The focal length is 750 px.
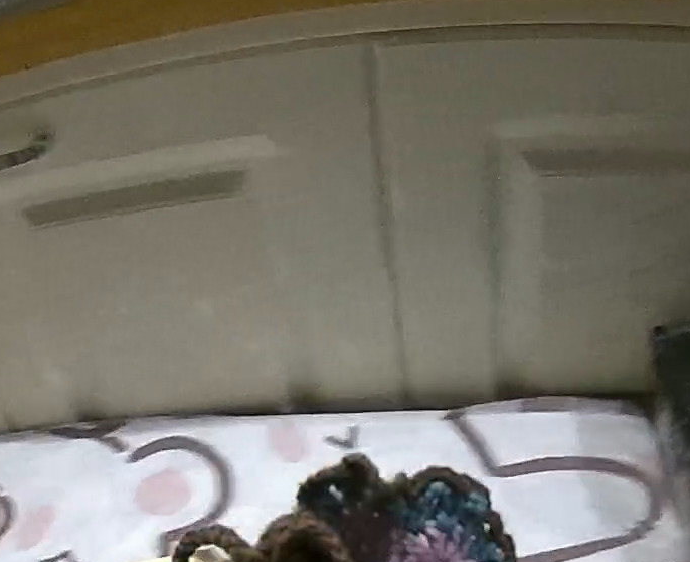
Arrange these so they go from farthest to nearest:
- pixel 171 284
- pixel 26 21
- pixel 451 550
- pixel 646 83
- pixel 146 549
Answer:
pixel 171 284 > pixel 146 549 > pixel 646 83 > pixel 26 21 > pixel 451 550

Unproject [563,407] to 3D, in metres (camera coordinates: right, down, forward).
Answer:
(0.168, 0.093, 0.550)

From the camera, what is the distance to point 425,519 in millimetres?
132

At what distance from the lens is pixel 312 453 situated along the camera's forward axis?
21.14 inches

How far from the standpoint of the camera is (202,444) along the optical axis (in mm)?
559

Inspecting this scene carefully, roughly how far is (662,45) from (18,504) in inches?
22.18

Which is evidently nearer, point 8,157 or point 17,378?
point 8,157

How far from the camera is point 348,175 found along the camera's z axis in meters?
0.484

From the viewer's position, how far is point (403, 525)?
131mm

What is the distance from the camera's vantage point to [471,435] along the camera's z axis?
536 millimetres

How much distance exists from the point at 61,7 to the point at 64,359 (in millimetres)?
290

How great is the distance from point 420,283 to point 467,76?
15.3 cm

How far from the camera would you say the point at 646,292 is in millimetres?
513

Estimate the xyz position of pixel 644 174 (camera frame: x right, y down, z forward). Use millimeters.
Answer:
(197, -77, 469)

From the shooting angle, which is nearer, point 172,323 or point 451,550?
point 451,550

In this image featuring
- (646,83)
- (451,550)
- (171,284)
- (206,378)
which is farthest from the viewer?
(206,378)

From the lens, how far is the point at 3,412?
1.977ft

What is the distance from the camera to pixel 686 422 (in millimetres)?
429

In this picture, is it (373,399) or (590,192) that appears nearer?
(590,192)

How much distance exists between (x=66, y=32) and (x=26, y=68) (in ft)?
0.141

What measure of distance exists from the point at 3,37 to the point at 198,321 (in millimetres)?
252

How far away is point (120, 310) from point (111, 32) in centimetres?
22.0

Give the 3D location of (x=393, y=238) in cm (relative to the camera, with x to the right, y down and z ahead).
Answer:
(3.3, -2.9, 50.7)
